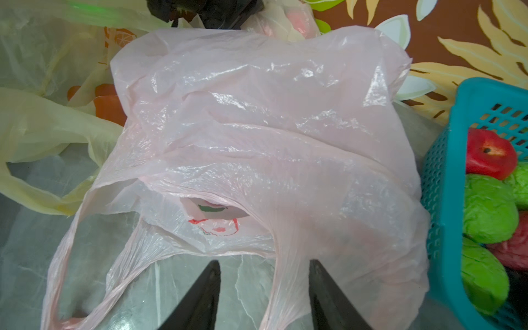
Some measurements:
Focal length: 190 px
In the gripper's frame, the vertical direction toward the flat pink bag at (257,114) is up.
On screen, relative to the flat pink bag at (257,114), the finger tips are lower.
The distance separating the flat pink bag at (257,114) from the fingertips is 11.1 cm.
